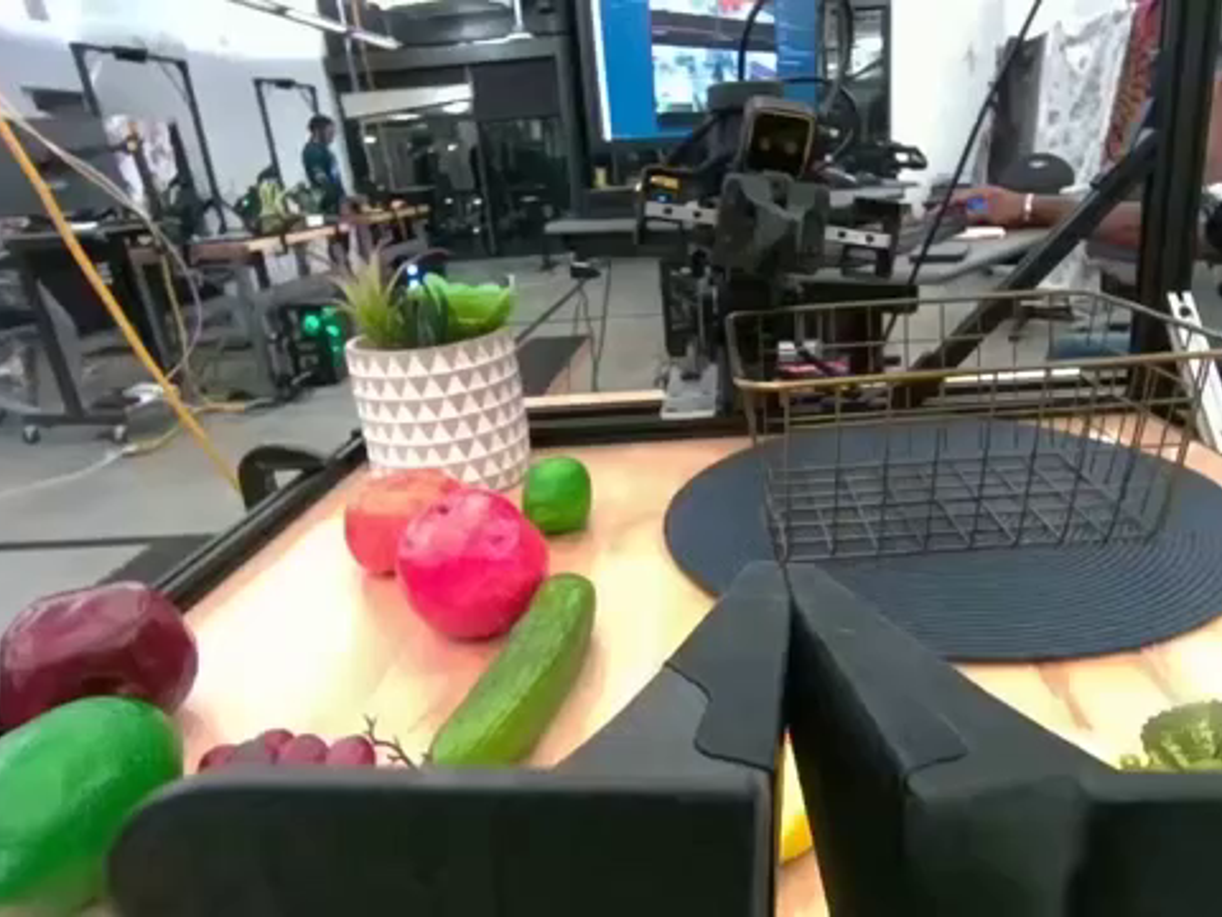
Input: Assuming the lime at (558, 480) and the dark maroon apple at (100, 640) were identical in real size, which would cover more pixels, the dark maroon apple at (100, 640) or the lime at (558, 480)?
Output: the dark maroon apple
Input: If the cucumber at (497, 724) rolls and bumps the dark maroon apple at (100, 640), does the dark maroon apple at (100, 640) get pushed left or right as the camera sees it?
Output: left
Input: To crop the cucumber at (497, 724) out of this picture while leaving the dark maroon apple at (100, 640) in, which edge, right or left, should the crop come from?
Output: right
